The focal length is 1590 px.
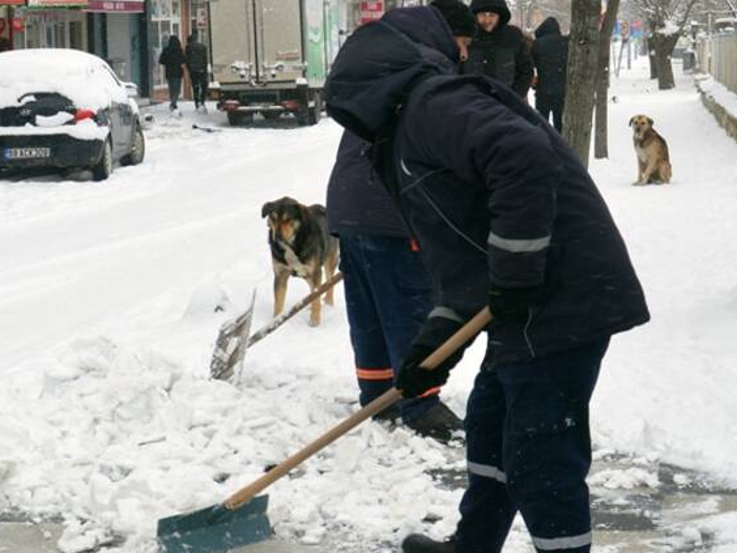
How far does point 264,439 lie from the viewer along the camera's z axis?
6587 mm

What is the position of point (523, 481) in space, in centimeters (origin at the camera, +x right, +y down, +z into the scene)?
(42, 56, 431)

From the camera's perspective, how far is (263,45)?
32.9 m

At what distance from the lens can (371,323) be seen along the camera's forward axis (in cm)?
704

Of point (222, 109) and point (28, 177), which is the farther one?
point (222, 109)

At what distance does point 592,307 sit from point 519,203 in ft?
1.17

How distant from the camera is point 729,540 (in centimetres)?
527

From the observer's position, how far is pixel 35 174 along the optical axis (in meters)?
20.9

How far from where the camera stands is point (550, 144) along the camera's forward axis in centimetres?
426

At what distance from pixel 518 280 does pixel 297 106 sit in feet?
93.6

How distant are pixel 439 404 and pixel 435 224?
242 cm

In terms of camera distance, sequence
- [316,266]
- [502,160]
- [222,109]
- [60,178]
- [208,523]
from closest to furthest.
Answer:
[502,160] < [208,523] < [316,266] < [60,178] < [222,109]

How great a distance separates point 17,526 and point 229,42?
92.2ft

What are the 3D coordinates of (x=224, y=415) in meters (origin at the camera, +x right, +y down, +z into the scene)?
(-0.62, 0.60, 6.83)

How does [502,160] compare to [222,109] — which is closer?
[502,160]

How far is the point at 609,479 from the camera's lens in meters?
6.06

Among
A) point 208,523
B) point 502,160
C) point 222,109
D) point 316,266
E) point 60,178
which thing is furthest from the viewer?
point 222,109

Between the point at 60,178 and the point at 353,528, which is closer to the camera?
the point at 353,528

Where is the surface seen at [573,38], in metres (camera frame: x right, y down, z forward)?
(1.87, -2.17, 14.58)

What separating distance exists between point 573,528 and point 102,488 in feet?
6.96

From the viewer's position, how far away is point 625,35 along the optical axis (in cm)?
7781

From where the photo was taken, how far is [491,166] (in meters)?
4.19

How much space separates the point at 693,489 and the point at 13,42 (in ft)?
95.7
